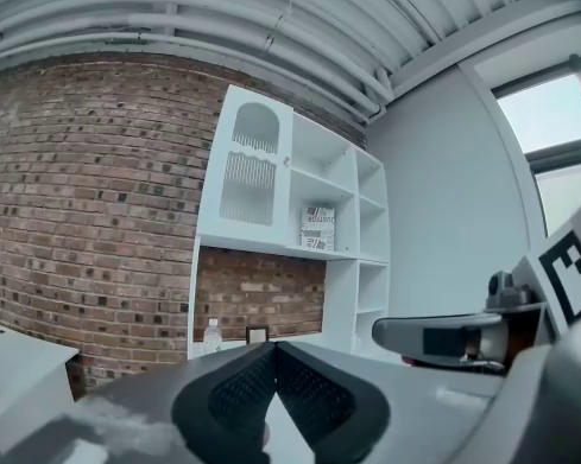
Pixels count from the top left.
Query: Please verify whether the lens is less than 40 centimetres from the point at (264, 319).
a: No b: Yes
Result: a
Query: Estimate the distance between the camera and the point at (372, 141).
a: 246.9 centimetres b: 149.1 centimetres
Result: b
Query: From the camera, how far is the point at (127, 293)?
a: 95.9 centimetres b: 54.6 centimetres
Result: b
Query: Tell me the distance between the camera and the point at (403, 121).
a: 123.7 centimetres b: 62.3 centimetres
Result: a
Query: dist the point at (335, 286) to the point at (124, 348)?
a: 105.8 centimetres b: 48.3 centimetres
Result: a
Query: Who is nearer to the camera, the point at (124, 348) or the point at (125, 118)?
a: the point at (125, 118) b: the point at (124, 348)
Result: b
